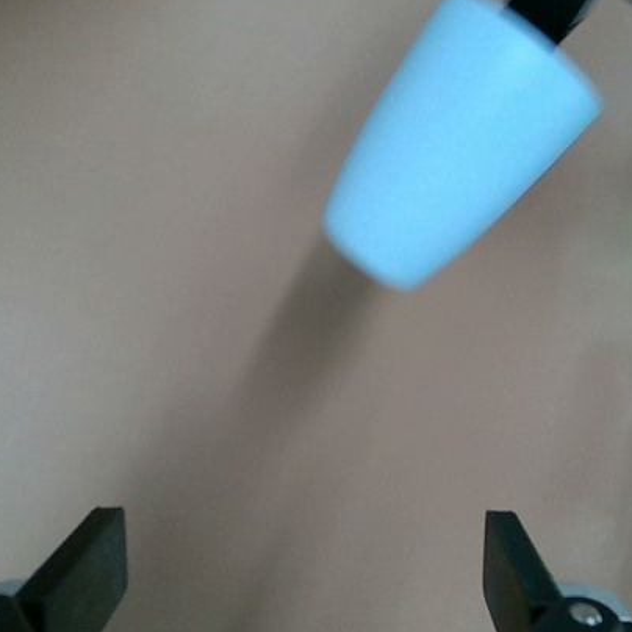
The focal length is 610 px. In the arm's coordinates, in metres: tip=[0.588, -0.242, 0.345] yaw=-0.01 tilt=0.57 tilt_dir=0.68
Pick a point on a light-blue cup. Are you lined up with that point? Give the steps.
Light-blue cup: at (485, 104)
Spot straight below the gripper: (137, 481)
Gap right in the picture ≈ 0.077 m
Gap up in the picture ≈ 0.149 m
Picture right, in the arm's axes = (cos(yaw), sin(yaw)) = (cos(-0.01), sin(-0.01)) = (1.000, -0.010)
Picture up, in the arm's axes = (-sin(yaw), cos(yaw)) = (0.010, 1.000)
Move = gap right · picture right + gap up · picture up = 0.077 · (1.000, -0.010) + 0.149 · (0.010, 1.000) = (0.078, 0.148) m
Goal = tip + move = (0.588, -0.242) + (0.078, 0.148) = (0.666, -0.094) m
Distance to move = √(0.078² + 0.148²) = 0.167 m
Lined up (within 0.02 m)? 0.167 ≥ 0.02, so no
